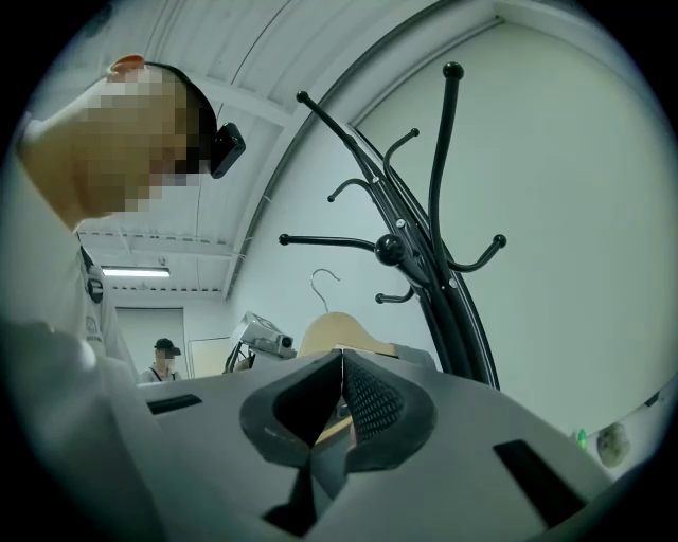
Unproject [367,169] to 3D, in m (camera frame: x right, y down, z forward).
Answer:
(0.046, -0.175, 0.251)

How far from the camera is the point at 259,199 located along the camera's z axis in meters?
1.410

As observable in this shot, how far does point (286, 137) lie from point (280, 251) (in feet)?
2.974

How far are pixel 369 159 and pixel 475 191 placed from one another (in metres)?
0.508

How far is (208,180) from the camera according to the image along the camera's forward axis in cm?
117.8

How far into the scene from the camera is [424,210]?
603 millimetres

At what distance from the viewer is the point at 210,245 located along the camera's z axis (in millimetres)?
1894

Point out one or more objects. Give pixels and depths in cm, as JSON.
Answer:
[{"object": "rack", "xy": [424, 253], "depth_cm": 18.6}]

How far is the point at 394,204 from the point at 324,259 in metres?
0.650

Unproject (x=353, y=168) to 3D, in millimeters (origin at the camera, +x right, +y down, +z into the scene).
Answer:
(63, -506, 721)

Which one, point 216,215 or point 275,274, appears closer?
point 275,274

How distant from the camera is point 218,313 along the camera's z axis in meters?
2.998

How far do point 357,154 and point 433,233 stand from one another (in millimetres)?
201

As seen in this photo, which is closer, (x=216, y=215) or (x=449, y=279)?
(x=449, y=279)

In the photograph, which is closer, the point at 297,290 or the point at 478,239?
the point at 478,239

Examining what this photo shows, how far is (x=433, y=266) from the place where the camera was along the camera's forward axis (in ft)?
0.586

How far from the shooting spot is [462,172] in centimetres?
48.8

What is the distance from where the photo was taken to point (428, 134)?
57.0 centimetres
